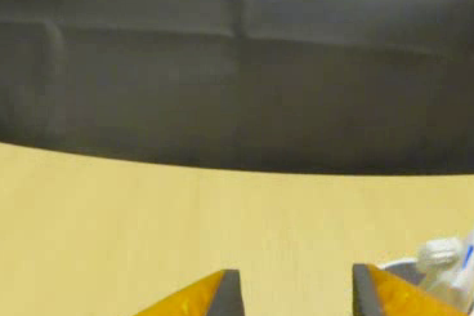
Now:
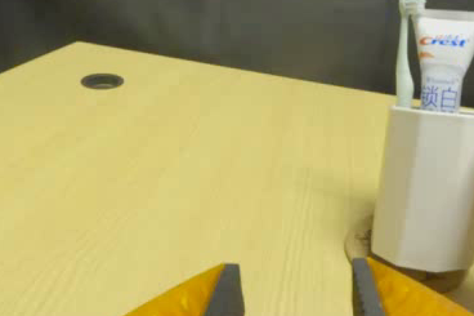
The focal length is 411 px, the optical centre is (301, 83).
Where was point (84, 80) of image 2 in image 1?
out of view
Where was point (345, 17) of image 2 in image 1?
[193, 88]
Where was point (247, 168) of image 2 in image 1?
[74, 302]
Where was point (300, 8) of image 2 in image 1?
[145, 78]
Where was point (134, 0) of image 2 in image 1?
out of view
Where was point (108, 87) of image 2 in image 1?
out of view
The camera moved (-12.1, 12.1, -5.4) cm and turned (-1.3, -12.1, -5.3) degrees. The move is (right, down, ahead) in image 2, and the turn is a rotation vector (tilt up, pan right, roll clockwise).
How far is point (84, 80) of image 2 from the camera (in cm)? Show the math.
In image 1: out of view, so can't triangulate
Depth by eye ≈ 56.2 cm
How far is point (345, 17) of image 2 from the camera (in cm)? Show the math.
In image 1: (193, 88)
Lens distortion: too large to triangulate
Depth by eye ≈ 77.8 cm
